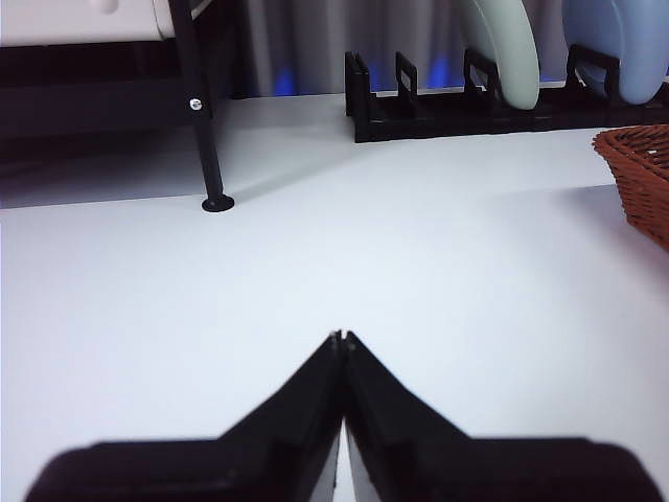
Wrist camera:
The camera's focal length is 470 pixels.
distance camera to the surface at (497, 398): 24.4 cm
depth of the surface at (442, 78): 74.5 cm
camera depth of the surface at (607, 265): 33.9 cm
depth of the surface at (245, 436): 7.8 cm
